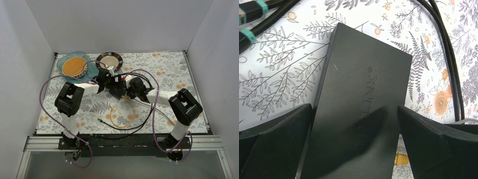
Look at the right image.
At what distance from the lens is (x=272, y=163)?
8.1 cm

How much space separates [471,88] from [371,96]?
0.317m

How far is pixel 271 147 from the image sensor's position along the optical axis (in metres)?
0.080

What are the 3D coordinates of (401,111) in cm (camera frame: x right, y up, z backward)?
(4.3, -2.0, -13.7)

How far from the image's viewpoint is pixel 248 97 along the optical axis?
0.426 ft

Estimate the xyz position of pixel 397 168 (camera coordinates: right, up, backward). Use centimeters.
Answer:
(6.5, -12.2, -22.7)

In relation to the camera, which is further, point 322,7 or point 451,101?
point 451,101

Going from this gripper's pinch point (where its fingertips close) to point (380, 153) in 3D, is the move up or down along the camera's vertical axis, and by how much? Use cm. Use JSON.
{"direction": "down", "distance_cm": 4.8}

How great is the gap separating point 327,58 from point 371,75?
0.160 feet

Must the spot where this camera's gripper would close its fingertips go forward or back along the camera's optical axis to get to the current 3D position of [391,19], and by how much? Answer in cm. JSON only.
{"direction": "forward", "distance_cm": 6.0}

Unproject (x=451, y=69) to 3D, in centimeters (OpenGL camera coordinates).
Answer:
(18.7, 4.2, -28.2)

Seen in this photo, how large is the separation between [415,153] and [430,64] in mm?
199

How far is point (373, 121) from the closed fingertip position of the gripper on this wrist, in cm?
2.5

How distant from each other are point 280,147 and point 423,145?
9.0cm

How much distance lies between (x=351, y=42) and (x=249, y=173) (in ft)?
0.409

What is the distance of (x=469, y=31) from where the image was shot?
1.067 ft

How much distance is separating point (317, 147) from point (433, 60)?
0.794ft

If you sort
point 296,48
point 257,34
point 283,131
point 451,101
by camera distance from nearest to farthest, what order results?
point 283,131 → point 257,34 → point 296,48 → point 451,101

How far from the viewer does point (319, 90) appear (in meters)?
0.140

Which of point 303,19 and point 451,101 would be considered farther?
point 451,101

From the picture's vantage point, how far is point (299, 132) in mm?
119

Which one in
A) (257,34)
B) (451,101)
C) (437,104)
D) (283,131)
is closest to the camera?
(283,131)

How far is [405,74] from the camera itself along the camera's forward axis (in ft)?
0.568

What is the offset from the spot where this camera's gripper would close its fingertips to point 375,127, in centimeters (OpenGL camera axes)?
(2.2, -2.0, -0.4)

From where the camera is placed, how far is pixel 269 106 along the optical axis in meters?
0.138

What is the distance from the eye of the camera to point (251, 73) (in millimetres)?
130

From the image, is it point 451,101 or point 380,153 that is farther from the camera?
point 451,101
